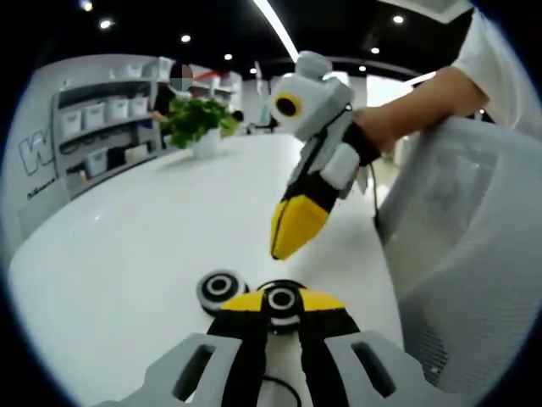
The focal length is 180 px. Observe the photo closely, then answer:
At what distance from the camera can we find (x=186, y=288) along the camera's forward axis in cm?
14.8

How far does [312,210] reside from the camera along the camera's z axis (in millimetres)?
124

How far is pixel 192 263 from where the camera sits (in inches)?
7.12

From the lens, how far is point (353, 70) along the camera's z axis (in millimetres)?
3665

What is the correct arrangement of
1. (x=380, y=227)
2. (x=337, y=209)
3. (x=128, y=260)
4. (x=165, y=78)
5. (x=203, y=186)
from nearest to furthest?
(x=128, y=260)
(x=380, y=227)
(x=337, y=209)
(x=203, y=186)
(x=165, y=78)

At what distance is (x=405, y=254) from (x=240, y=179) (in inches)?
15.05

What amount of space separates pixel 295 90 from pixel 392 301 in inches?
8.35

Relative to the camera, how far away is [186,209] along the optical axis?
299 mm

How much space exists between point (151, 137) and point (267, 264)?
303.2 cm

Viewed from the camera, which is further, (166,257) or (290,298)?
(166,257)

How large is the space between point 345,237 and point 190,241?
0.658ft

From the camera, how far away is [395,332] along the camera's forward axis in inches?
3.71

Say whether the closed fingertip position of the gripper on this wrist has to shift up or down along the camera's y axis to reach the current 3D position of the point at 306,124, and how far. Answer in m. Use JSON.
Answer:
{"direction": "up", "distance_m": 0.142}

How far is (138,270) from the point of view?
0.525 feet

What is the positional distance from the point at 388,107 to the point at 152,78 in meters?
2.622

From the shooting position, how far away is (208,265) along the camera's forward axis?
7.01 inches

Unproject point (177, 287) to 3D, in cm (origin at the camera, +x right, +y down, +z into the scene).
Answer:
(-10.0, 8.0, 14.8)

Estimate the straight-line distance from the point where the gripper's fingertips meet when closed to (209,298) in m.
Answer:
0.058

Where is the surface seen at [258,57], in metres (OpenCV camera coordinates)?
(-0.478, -3.942, 3.477)

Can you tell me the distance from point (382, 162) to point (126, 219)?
4.886 metres

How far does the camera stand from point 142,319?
4.21 inches

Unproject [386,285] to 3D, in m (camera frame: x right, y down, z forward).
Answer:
(0.107, 0.075, 0.140)

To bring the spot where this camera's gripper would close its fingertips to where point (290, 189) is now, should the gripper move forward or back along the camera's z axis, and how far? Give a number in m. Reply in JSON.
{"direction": "forward", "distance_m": 0.048}

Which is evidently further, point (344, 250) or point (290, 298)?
point (344, 250)

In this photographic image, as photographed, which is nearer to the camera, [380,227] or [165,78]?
[380,227]

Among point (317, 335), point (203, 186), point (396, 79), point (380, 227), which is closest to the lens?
point (317, 335)

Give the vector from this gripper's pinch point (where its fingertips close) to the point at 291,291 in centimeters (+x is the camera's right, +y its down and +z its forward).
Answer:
(0.8, 0.4, 1.0)
